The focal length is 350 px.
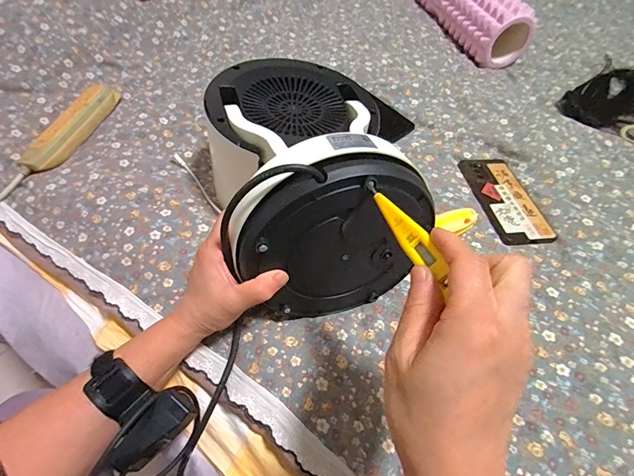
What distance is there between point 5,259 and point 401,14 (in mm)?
944

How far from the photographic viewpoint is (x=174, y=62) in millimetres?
673

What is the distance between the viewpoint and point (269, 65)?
0.469m

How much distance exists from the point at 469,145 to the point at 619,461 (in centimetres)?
43.7

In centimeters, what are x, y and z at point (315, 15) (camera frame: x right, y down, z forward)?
(-0.4, -52.6, 83.2)

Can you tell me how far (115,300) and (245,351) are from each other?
0.167 m

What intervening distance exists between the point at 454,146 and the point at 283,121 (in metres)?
0.310

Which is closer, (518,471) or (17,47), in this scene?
(518,471)

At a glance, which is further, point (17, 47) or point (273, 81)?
point (17, 47)

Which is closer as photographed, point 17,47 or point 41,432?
point 41,432

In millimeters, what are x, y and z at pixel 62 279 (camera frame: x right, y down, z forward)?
(-324, 53, 449)

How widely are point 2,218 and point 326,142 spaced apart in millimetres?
474

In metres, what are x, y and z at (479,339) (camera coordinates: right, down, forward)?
(0.077, 0.048, 0.166)

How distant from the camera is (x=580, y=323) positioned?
38.1cm

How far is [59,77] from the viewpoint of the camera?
23.13 inches

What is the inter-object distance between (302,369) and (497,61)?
0.801 metres

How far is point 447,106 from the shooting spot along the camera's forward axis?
0.649 meters

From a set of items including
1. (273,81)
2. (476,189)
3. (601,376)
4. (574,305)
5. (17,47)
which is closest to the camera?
(601,376)

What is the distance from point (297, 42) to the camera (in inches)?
29.29

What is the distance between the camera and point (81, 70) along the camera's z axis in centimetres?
60.3

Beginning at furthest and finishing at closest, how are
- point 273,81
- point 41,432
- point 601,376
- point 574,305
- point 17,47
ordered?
1. point 17,47
2. point 273,81
3. point 574,305
4. point 601,376
5. point 41,432

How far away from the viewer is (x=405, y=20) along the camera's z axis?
848mm

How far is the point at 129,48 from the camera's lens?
0.648m
